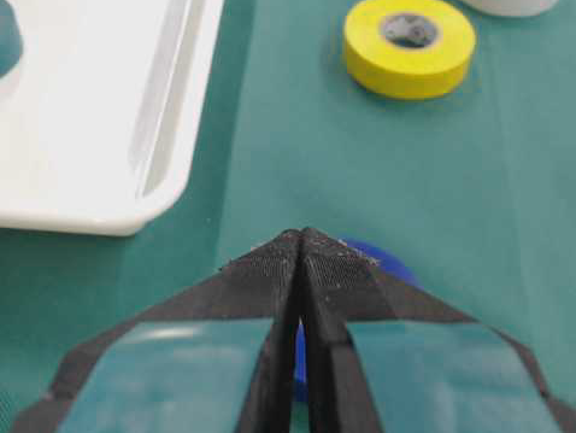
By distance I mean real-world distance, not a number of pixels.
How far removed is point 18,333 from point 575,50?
0.37 metres

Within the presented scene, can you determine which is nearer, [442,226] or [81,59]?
[442,226]

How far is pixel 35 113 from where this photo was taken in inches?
16.35

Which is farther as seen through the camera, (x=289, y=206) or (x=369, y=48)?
(x=369, y=48)

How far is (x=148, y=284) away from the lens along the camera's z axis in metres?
0.35

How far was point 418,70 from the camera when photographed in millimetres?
431

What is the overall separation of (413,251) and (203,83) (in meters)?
0.13

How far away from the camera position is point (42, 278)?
0.35 m

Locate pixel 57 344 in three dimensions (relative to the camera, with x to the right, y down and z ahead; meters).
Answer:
(-0.098, 0.055, 0.325)

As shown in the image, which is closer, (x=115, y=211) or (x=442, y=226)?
(x=115, y=211)

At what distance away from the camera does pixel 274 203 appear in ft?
1.26

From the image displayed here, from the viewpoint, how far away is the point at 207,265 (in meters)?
0.36

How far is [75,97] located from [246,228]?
0.434ft

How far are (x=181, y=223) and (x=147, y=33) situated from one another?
0.15 metres

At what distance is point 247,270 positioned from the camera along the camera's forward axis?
0.401 feet

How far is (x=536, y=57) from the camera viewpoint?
1.553ft

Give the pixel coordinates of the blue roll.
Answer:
[386,257]

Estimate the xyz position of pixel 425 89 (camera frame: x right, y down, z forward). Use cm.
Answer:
(7.8, -7.2, 43.7)
